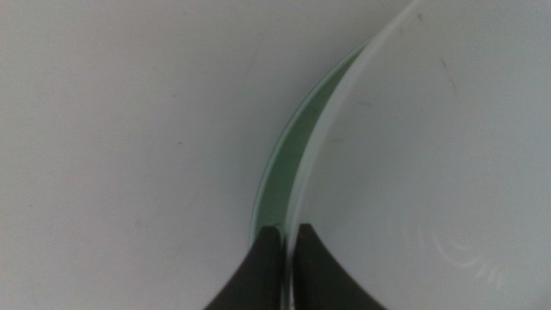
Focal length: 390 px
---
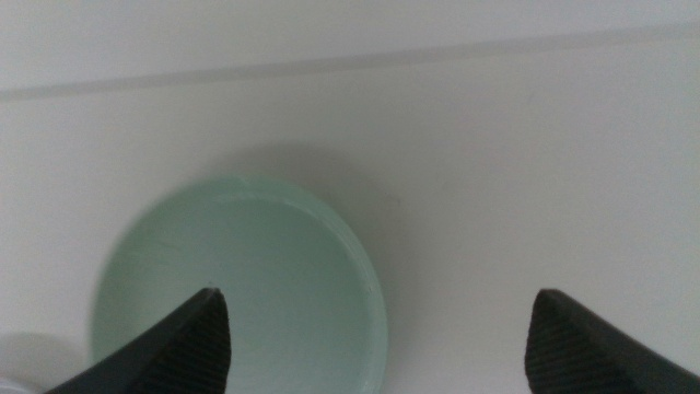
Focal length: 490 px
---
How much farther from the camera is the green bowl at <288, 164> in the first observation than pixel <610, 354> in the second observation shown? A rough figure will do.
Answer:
8 cm.
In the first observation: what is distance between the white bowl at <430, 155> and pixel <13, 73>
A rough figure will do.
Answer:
Approx. 15 cm.
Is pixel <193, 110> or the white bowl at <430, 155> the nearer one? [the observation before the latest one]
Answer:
The white bowl at <430, 155>.
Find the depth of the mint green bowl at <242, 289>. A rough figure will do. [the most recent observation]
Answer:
Approx. 32 cm.
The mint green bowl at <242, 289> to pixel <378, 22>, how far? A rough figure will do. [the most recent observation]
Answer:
Approx. 19 cm.
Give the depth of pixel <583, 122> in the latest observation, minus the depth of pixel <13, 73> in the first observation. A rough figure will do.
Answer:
15 cm.
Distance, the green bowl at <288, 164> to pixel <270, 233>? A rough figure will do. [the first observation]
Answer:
Approx. 6 cm.
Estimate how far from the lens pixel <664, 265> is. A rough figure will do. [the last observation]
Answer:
Approx. 27 cm.
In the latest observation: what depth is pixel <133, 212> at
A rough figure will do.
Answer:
Approx. 35 cm.
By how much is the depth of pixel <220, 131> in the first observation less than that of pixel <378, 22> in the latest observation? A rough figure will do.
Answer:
15 cm.
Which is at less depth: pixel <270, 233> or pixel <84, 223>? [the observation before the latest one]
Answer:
Pixel <270, 233>.
